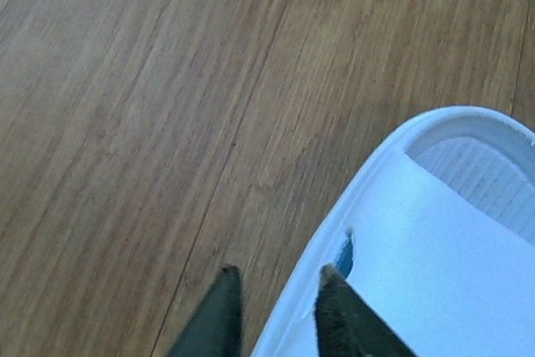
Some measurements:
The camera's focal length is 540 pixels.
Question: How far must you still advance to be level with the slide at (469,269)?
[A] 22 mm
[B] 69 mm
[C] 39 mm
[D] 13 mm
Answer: C

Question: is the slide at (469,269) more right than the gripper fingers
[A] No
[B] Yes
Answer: B

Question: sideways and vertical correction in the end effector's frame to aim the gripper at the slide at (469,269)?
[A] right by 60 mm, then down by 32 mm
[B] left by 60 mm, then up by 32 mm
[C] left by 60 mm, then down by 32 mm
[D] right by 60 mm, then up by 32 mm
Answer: A

